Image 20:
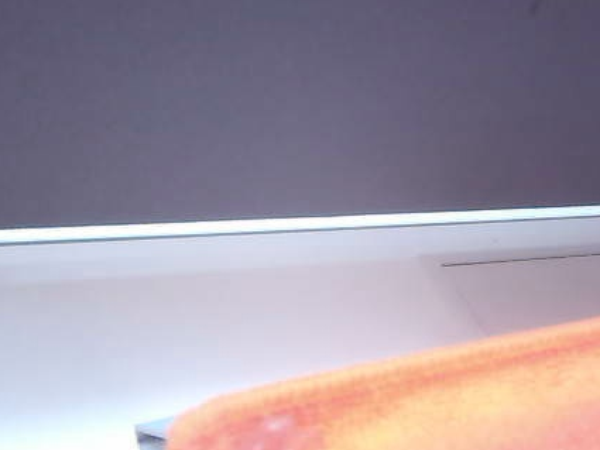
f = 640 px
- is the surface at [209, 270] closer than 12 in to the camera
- No.
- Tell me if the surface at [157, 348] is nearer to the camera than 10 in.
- No.
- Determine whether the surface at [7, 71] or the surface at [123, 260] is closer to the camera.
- The surface at [7, 71].
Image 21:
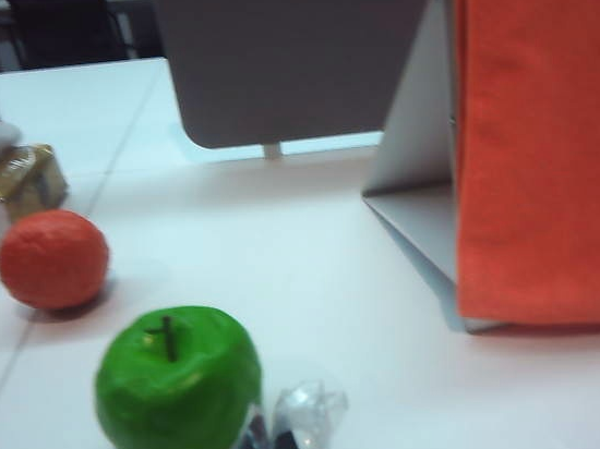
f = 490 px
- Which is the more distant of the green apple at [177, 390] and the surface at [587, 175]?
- The surface at [587, 175].
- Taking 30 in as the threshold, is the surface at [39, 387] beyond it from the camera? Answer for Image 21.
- No.
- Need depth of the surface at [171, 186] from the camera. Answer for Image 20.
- 15.4 in.
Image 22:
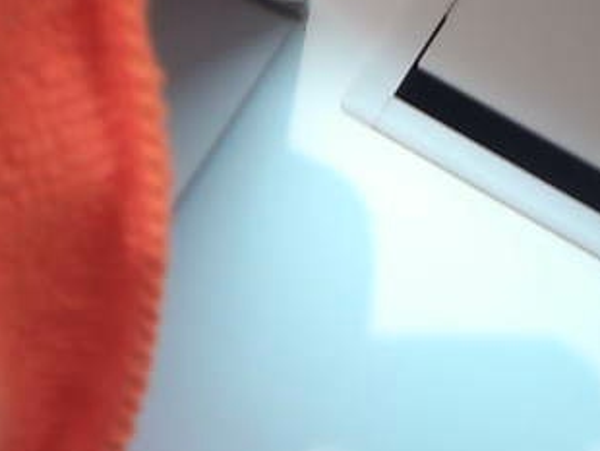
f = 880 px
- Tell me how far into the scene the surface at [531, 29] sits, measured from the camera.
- 11.8 in.
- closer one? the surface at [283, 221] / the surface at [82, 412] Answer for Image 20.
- The surface at [82, 412].
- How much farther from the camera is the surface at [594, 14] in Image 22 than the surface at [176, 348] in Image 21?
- 2.5 in.
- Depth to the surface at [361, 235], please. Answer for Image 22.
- 10.6 in.
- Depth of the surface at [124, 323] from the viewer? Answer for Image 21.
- 14.4 in.
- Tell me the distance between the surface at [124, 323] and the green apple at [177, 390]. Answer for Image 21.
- 6.5 in.
